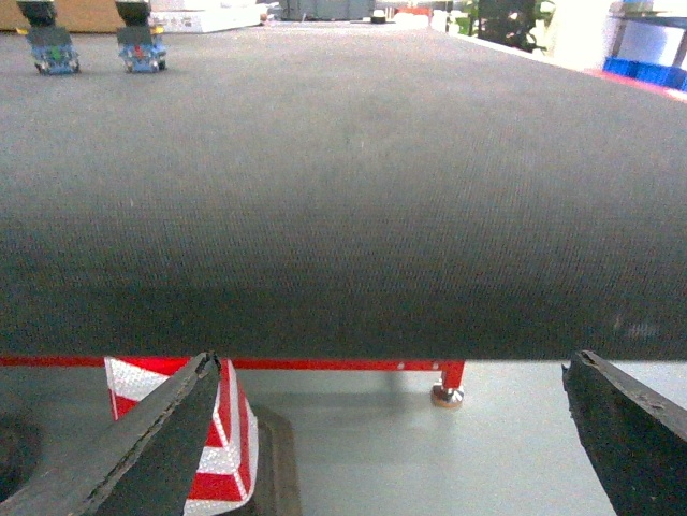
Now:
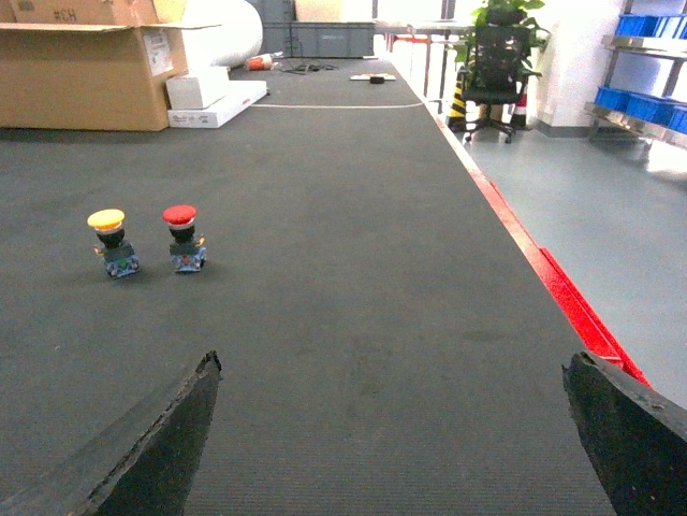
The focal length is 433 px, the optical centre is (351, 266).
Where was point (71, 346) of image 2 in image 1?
out of view
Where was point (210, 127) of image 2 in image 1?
[194, 31]
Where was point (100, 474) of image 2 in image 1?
on the gripper
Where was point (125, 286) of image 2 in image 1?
[55, 76]
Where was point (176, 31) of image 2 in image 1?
out of view
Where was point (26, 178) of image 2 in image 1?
out of view
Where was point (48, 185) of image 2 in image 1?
out of view
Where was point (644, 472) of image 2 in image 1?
on the gripper
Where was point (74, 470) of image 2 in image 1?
on the gripper
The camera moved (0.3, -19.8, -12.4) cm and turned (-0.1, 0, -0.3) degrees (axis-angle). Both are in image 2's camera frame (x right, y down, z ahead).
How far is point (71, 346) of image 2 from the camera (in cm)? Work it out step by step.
Match in image 1: out of view, so can't triangulate
Estimated depth ≈ 42.3 cm
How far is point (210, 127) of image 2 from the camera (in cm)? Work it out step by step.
Match in image 1: (194, 31)
Lens distortion: small
With the camera's turn undone = (194, 31) rotated by (0.1, 0, 0.3) degrees = (195, 29)
Parallax in y = 29 − 127 = -98 px
Pixels from centre = 29 − 266 = -237 px
Depth = (focal length × move down − pixels from centre × move ahead) ÷ parallax = (433 × (-19.8) − (-237) × (-12.4)) ÷ (-98) = (-8573.4 − 2938.8) ÷ (-98) = -11512.2 ÷ (-98) = 117.5 cm
